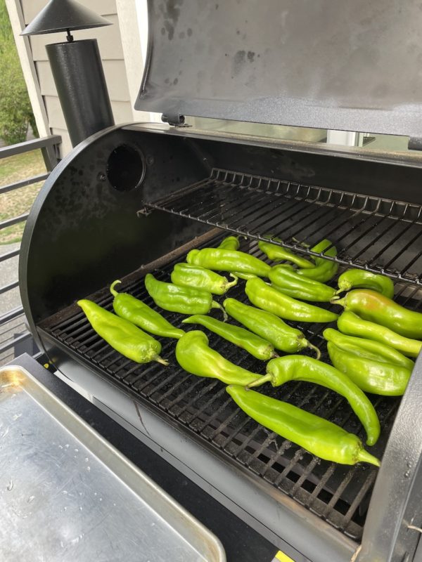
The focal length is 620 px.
### What depth would a depth sensor at the camera report for the circular hole in grill wall?
Options: 1.33 metres | 2.63 metres | 1.87 metres
1.33 metres

### Is the spot at (68,257) or is the spot at (371,88) the farther one from the camera?
Options: the spot at (68,257) | the spot at (371,88)
the spot at (68,257)

### From the camera, how far is the spot at (299,289)?
Options: 5.55 metres | 1.20 metres | 2.59 metres
1.20 metres

### Guess how far the spot at (305,120) is from the lens.
Options: 0.98 metres | 0.40 metres | 0.63 metres
0.98 metres

### Distance of the spot at (305,120) relative to the circular hole in grill wall @ (125,168)?
Options: 0.87 metres | 0.48 metres
0.48 metres

